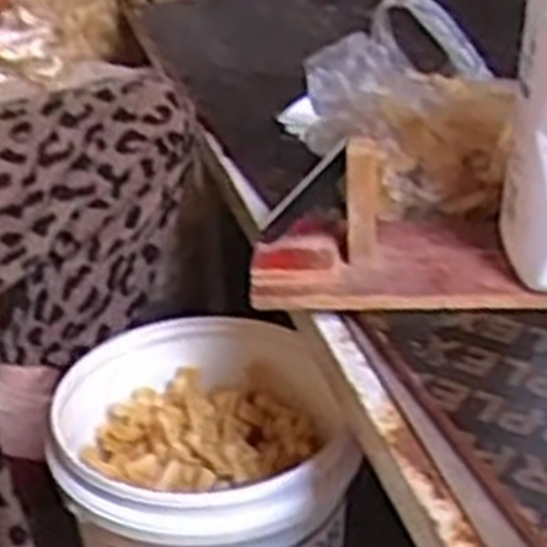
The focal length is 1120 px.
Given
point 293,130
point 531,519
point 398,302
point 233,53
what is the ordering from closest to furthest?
point 531,519 < point 398,302 < point 293,130 < point 233,53

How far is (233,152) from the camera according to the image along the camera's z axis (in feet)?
3.670

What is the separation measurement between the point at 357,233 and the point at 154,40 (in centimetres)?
59.4

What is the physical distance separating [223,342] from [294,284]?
0.235 meters

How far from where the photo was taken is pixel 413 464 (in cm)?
70.0

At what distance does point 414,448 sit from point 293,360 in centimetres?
35.8

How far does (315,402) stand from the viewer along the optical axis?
1.066m

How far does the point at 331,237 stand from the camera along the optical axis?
88.6 cm

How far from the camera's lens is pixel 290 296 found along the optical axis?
0.849 meters

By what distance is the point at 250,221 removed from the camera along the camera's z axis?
1.048 meters

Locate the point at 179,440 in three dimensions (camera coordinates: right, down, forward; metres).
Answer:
(-0.084, 0.149, 0.985)

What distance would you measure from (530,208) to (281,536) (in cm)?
31.9

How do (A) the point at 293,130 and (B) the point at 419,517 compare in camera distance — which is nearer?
(B) the point at 419,517

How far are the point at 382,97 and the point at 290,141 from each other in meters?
0.173

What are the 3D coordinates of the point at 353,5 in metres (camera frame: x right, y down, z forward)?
(0.103, -0.348, 1.469)

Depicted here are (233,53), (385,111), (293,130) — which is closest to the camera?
(385,111)

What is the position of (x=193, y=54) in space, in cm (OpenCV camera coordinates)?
(-9.4, -25.8, 132.8)

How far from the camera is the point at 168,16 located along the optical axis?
1.452 meters

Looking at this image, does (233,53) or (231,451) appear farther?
(233,53)

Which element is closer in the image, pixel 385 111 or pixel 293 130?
pixel 385 111

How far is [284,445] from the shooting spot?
3.342 ft

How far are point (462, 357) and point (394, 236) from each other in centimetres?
15.2

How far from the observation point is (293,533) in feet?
2.916
